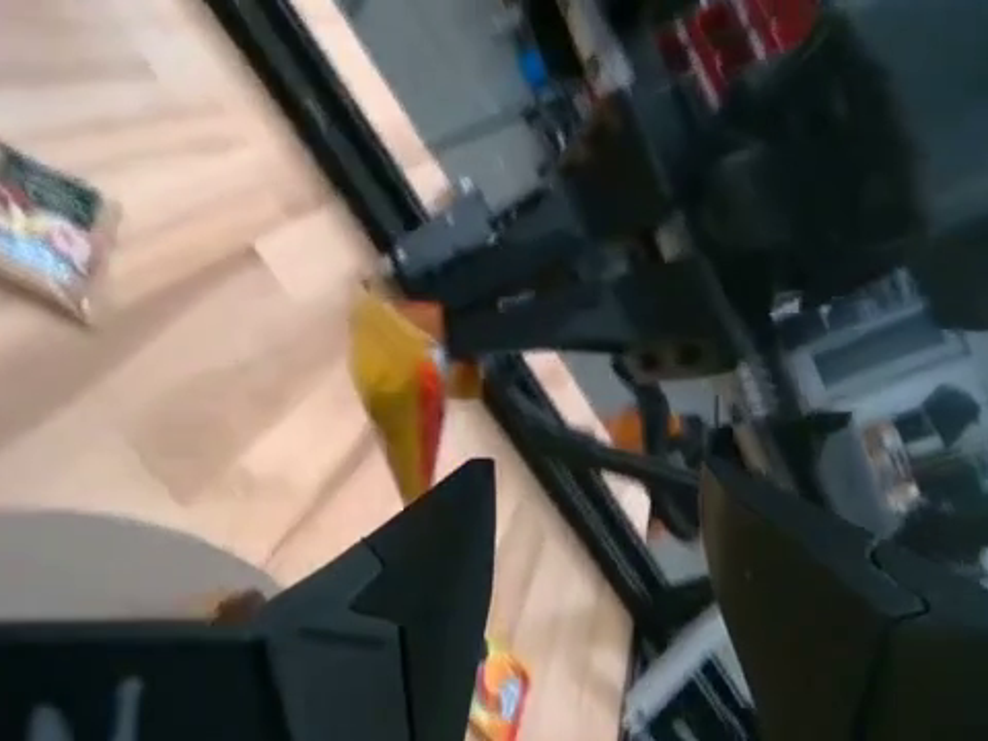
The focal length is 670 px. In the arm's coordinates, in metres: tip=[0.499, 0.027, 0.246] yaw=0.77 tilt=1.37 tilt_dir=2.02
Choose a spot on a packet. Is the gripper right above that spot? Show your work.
Packet: pixel (33, 223)
Spot straight below the gripper: left of the image
Offset right in the image ≈ -0.084 m (measured in the arm's xy plane; from this camera angle, the point appears right of the landing spot)
Offset up in the image ≈ 0.197 m
Image right, in the arm's axes = (cos(yaw), sin(yaw)) = (cos(0.77), sin(0.77)) = (0.718, 0.696)
Image up, in the arm's axes = (-sin(yaw), cos(yaw)) = (-0.696, 0.718)
Move = offset right × image right + offset up × image up = -0.084 × (0.718, 0.696) + 0.197 × (-0.696, 0.718) = (-0.197, 0.083) m
Goal = tip + move = (0.499, 0.027) + (-0.197, 0.083) = (0.302, 0.110) m
Length of the move = √((-0.197)² + 0.083²) = 0.214 m
Lined up (within 0.02 m)? 0.214 ≥ 0.02, so no
